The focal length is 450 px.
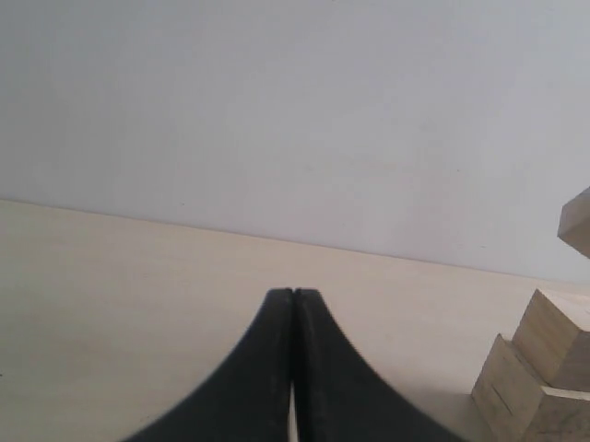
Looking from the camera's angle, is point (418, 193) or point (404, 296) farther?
point (418, 193)

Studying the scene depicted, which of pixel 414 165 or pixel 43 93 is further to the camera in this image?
pixel 414 165

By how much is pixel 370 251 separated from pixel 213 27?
42.5 centimetres

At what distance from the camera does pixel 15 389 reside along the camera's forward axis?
36.8cm

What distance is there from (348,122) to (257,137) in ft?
0.443

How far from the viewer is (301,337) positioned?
9.2cm

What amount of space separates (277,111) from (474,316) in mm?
397

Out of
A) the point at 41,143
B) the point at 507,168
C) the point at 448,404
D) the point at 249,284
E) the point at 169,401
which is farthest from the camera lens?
the point at 507,168

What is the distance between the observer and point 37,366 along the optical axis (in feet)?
1.297

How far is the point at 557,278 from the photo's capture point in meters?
0.822

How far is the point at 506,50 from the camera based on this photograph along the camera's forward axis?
650 millimetres

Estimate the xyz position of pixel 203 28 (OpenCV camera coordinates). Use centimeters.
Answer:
(-11.9, -22.7, 60.1)

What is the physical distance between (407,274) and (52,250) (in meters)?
0.500

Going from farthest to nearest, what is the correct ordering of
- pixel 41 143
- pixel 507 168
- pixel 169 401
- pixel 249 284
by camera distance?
1. pixel 507 168
2. pixel 41 143
3. pixel 249 284
4. pixel 169 401

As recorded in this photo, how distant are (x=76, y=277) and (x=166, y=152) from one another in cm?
22.0

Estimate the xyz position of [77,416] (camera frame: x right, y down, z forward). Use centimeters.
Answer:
(-16.8, 16.9, 35.7)

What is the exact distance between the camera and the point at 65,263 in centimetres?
54.6

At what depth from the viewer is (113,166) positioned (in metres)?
0.663

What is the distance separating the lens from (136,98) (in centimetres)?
62.9

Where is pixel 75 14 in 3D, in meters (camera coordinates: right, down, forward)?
(-0.276, -0.236, 0.580)

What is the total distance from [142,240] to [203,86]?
0.232 m

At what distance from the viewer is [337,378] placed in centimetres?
7.6
